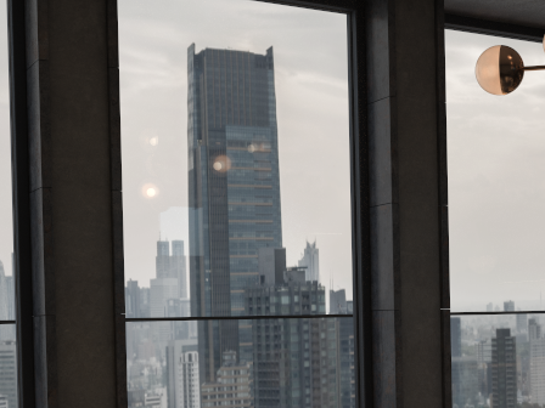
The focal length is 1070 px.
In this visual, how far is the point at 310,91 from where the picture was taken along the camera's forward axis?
20.4ft

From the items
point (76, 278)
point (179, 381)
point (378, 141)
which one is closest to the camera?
point (76, 278)

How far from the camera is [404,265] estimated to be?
6062mm

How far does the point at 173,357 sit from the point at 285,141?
4.48ft

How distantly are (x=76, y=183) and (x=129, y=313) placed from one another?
755mm

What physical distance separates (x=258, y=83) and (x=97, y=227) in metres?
1.32

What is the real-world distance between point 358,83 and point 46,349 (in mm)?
2384

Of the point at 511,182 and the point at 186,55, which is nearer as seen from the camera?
the point at 186,55

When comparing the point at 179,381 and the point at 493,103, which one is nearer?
the point at 179,381

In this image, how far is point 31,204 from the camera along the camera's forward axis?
17.8 ft

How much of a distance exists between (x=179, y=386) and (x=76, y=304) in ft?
2.59

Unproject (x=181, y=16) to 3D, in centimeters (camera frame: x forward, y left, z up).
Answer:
(595, 47, 98)

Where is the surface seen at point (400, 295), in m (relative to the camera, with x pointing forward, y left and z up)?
(5.99, -0.72, -0.51)

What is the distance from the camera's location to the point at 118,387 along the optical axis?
527cm

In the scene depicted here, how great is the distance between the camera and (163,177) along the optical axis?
581cm

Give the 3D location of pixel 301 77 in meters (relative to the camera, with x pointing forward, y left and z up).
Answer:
(6.21, -0.17, 0.71)

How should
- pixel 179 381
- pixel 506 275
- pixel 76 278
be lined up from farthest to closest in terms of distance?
pixel 506 275 > pixel 179 381 > pixel 76 278

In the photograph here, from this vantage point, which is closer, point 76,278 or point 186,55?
point 76,278

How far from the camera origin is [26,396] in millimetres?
5342

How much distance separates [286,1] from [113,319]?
2095 mm

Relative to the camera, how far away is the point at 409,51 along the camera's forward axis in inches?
245

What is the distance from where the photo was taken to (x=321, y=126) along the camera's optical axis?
6.24 m

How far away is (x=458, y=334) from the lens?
6.49 metres
